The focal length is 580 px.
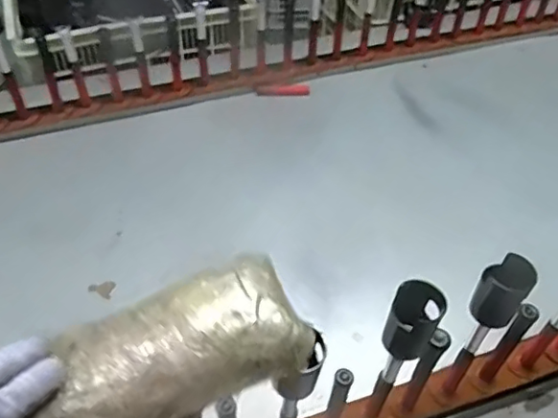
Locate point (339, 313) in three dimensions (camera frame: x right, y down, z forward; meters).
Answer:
(0.082, 0.140, 0.777)

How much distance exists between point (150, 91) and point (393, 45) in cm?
51.3

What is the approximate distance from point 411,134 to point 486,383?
0.48 metres

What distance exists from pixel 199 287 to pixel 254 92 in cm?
81.3

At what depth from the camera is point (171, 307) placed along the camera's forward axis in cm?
35.4

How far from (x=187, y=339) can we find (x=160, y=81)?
80.1 centimetres

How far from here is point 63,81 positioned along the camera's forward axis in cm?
108.1

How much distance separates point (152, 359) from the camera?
13.11 inches

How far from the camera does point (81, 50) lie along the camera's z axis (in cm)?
111.2

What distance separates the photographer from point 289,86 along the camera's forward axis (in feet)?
3.71

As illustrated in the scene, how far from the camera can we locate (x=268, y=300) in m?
0.36

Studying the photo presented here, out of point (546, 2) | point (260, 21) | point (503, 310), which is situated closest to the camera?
point (503, 310)

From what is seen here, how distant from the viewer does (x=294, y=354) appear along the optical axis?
355 mm

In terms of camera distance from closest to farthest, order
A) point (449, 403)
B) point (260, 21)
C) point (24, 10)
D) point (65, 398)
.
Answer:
point (65, 398) < point (449, 403) < point (260, 21) < point (24, 10)

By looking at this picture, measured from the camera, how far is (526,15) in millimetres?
1327

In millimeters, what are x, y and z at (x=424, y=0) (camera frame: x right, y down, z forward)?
(295, -424, 1171)

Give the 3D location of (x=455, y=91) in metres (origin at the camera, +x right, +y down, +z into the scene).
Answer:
(0.334, -0.222, 1.088)

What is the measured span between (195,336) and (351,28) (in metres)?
1.14

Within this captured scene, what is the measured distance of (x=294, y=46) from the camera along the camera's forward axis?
44.14 inches

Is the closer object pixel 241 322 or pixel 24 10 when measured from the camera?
pixel 241 322

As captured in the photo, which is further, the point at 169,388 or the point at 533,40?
the point at 533,40

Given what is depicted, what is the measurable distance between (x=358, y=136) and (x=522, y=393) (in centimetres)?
50.9

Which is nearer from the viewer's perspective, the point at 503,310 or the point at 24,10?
the point at 503,310
